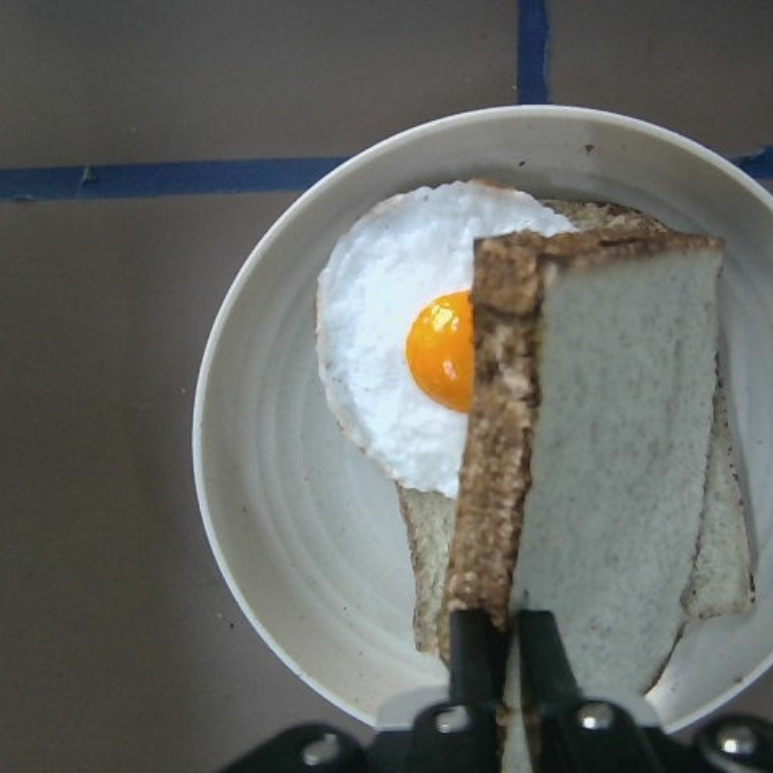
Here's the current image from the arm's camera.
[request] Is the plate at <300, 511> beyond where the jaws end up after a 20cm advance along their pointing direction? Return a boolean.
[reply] False
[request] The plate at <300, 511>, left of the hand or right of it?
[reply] left
